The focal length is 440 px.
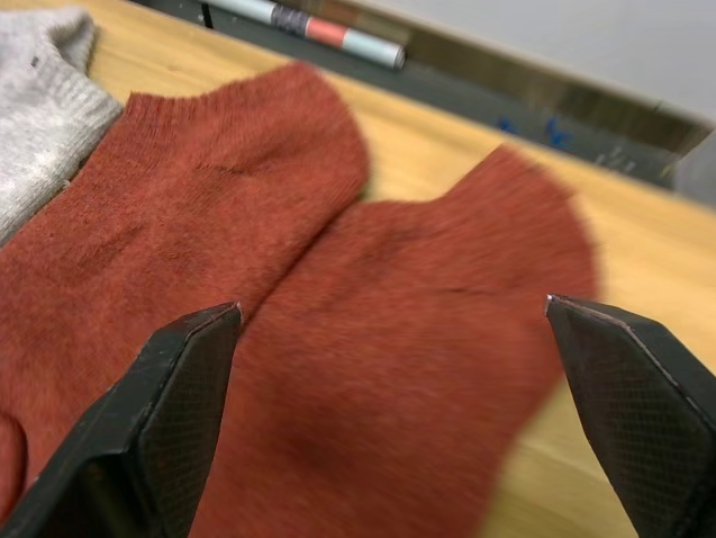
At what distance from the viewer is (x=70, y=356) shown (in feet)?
0.416

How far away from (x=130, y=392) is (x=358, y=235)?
0.293 feet

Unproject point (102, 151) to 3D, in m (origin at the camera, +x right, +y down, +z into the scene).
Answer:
(-0.094, -0.043, 0.159)

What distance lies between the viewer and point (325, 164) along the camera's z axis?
0.155m

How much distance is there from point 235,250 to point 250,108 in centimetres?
6.2

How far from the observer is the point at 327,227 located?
145mm

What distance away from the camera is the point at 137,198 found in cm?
14.8

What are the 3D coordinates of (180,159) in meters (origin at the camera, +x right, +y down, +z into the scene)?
(-0.063, -0.039, 0.155)

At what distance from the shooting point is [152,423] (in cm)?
6.1

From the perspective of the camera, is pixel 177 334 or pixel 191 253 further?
pixel 191 253

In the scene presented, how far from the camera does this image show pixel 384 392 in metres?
0.119

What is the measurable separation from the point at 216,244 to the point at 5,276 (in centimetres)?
6.5

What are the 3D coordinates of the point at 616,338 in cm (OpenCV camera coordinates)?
(4.5, 1.2, 7.6)

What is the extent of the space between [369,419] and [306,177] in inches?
3.26

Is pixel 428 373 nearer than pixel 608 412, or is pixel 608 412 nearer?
pixel 608 412

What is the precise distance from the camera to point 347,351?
123mm

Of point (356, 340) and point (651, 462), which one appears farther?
point (356, 340)

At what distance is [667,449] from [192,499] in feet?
0.246

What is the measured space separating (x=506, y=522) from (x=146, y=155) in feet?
0.535

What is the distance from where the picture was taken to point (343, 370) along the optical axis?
0.394ft

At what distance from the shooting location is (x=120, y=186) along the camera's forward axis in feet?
0.499
